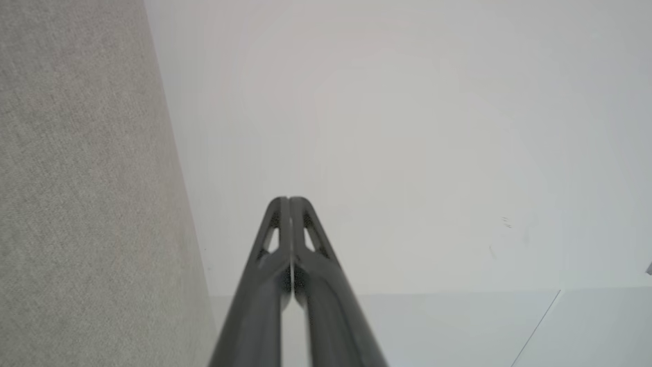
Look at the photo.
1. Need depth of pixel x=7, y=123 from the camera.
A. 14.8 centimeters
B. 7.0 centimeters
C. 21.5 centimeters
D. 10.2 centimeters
A. 14.8 centimeters
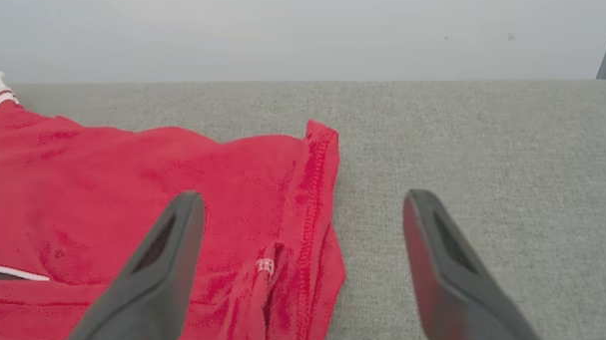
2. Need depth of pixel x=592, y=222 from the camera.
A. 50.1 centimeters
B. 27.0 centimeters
B. 27.0 centimeters
